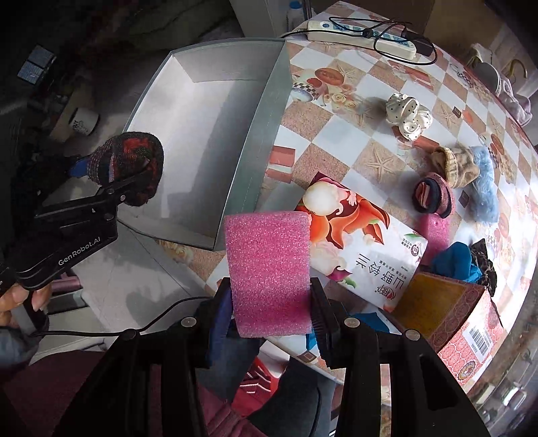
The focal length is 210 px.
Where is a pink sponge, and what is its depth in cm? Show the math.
Position in the image: (269, 269)
Edges: (229, 276), (309, 272)
Apparent span = √((309 − 229)² + (276 − 272)²) = 80 px
Physical span ≈ 4.2 cm
Depth = focal length × physical span ÷ apparent span = 210 × 4.2 ÷ 80 = 11.0 cm
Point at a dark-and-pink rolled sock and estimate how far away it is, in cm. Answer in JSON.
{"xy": [432, 198], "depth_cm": 19.0}
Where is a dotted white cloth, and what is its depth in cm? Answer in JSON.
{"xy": [409, 116], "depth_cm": 20.3}
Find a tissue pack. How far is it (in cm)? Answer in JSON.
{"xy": [363, 249], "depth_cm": 19.4}
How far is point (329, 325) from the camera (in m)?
0.077
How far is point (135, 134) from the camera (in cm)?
12.4
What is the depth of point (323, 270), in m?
0.202
